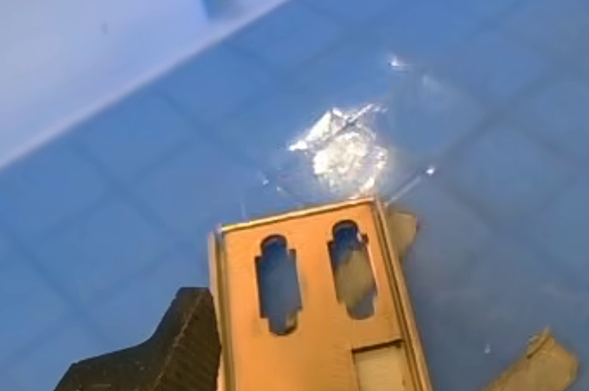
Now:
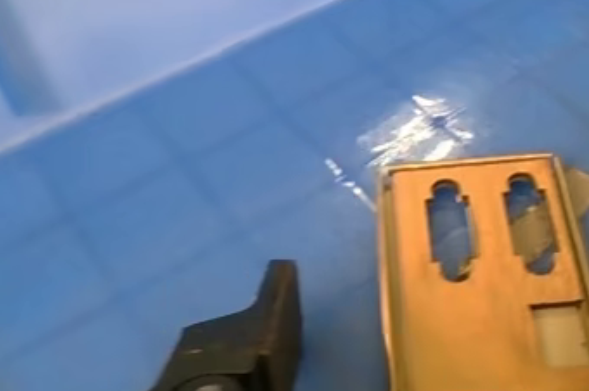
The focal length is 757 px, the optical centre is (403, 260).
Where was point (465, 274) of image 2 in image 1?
[291, 326]
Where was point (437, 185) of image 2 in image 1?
[266, 242]
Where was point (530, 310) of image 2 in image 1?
[352, 354]
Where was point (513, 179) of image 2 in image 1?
[338, 227]
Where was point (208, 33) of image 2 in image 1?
[42, 117]
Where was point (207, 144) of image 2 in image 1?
[45, 228]
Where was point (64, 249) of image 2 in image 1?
out of view
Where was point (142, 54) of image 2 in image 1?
out of view
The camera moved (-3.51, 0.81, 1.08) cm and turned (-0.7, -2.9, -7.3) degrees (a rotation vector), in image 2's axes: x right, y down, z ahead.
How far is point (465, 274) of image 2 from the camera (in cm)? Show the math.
In image 1: (291, 326)
Lens distortion: small
With the camera's turn undone = (291, 326) rotated by (0.7, 2.9, 7.3) degrees = (323, 304)
Parallax in x = 323 - 465 = -142 px
Pixels from centre = 323 - 403 = -80 px
Depth = (focal length · move right - pixels from centre · move ahead) / parallax = (757 · (-3.51) - (-80) · 1.08) / (-142) = (-2657.07 - (-86.4)) / (-142) = -2570.67 / (-142) = 18.1 cm
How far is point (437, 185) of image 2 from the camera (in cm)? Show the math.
In image 1: (266, 242)
Lens distortion: small
With the camera's turn undone = (266, 242) rotated by (0.7, 2.9, 7.3) degrees = (309, 218)
Parallax in x = 309 - 437 = -128 px
Pixels from centre = 309 - 403 = -94 px
Depth = (focal length · move right - pixels from centre · move ahead) / parallax = (757 · (-3.51) - (-94) · 1.08) / (-128) = (-2657.07 - (-101.52)) / (-128) = -2555.55 / (-128) = 20.0 cm
